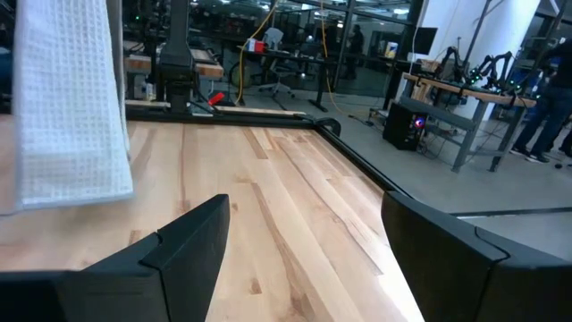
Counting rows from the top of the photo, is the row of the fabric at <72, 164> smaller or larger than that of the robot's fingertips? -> Smaller
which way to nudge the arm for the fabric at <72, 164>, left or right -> Left
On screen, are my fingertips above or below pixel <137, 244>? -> Above
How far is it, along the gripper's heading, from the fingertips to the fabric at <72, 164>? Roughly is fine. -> About 18cm
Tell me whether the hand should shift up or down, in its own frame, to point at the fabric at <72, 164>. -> Down
